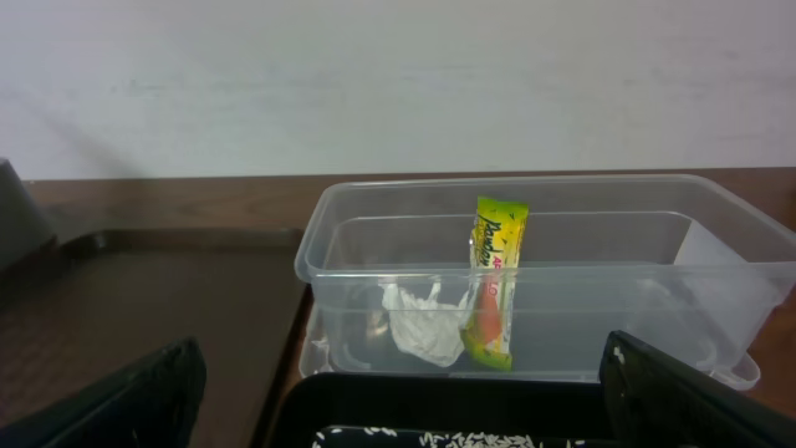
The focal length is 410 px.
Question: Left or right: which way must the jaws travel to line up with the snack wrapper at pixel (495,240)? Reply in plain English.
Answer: The snack wrapper at pixel (495,240)? right.

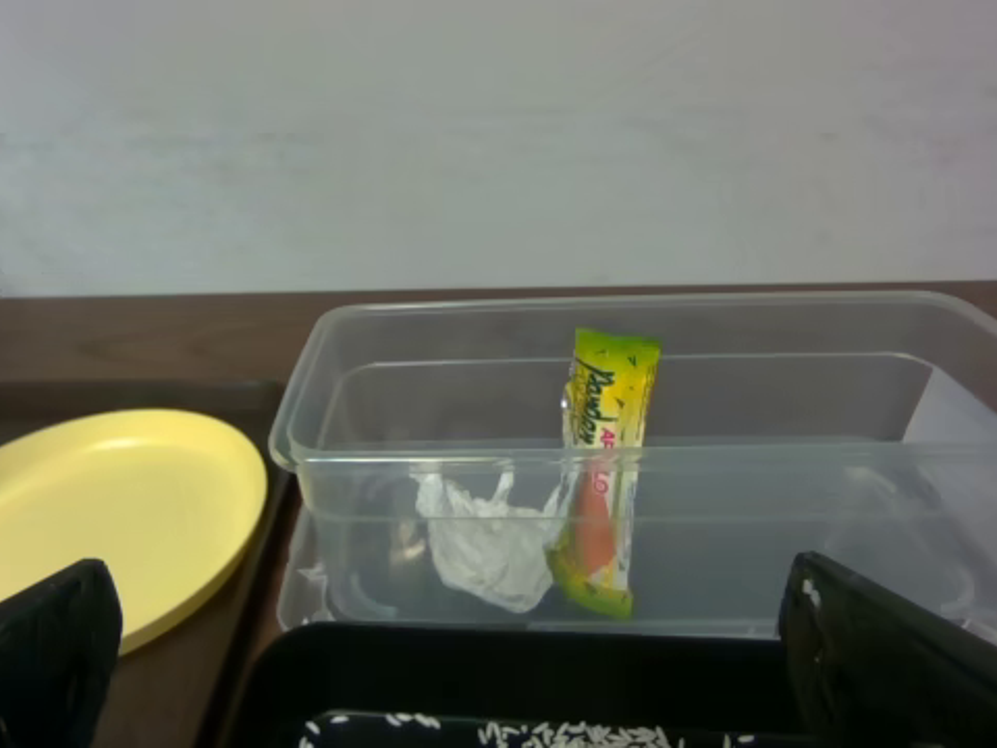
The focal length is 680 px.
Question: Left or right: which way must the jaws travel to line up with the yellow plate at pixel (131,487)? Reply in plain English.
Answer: The yellow plate at pixel (131,487)? left.

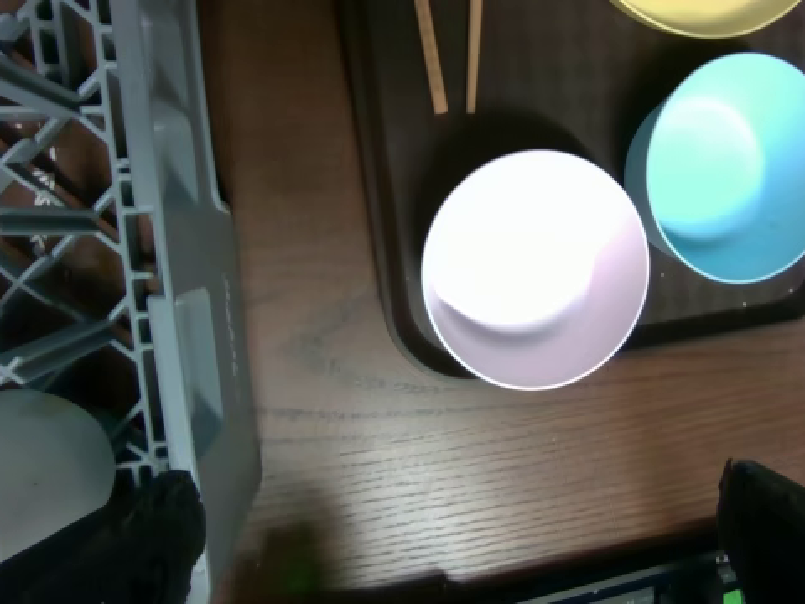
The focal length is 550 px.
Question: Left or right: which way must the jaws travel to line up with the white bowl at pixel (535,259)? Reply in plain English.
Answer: The white bowl at pixel (535,259)? right.

